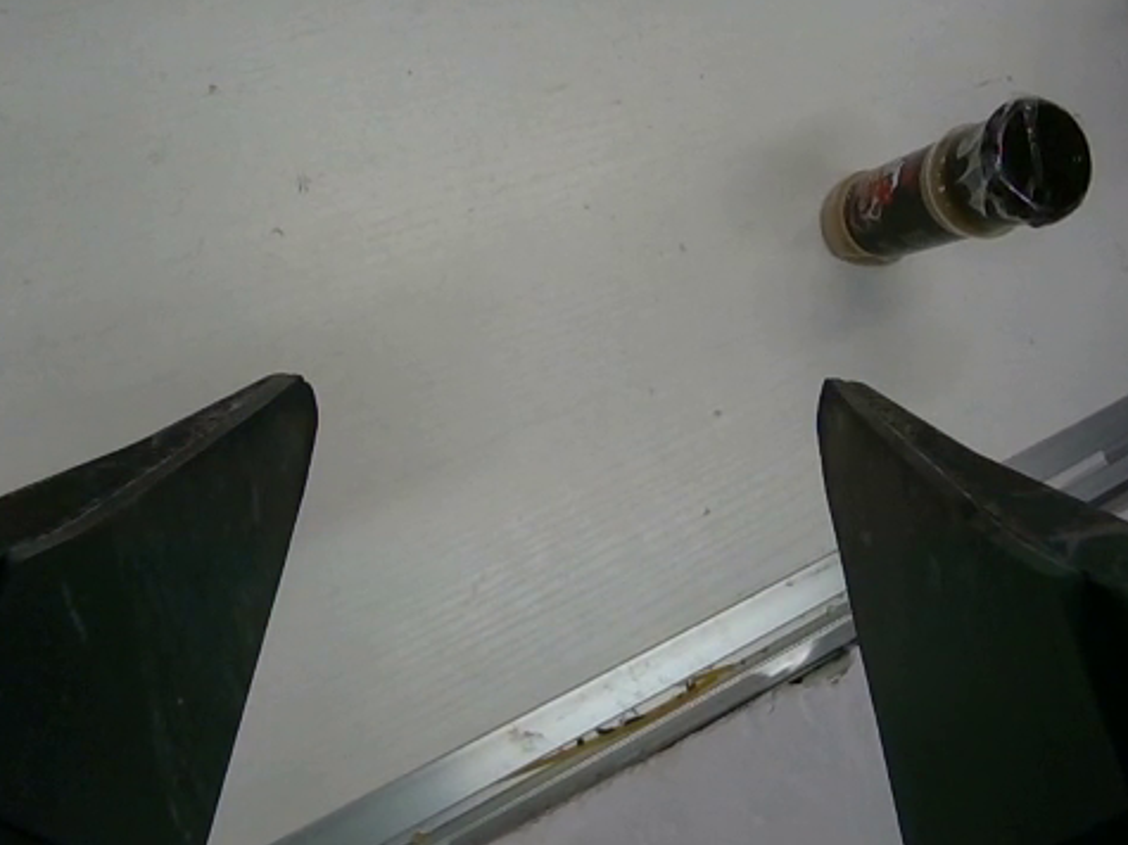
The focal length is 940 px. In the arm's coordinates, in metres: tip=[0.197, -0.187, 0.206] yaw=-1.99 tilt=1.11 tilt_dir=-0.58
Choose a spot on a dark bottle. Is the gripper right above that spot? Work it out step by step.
Dark bottle: at (1005, 172)
Where the gripper would land: (410, 440)
Gap right in the picture ≈ 0.163 m
Gap up in the picture ≈ 0.080 m
Picture right, in the arm's axes = (cos(yaw), sin(yaw)) = (cos(-1.99), sin(-1.99)) = (-0.407, -0.913)
Picture up, in the arm's axes = (-sin(yaw), cos(yaw)) = (0.913, -0.407)
Move = gap right × picture right + gap up × picture up = 0.163 × (-0.407, -0.913) + 0.080 × (0.913, -0.407) = (0.007, -0.181) m
New position = tip + move = (0.197, -0.187) + (0.007, -0.181) = (0.204, -0.368) m
Length of the move = √(0.007² + (-0.181)²) = 0.181 m
Lined up (within 0.02 m)? 0.181 ≥ 0.02, so no
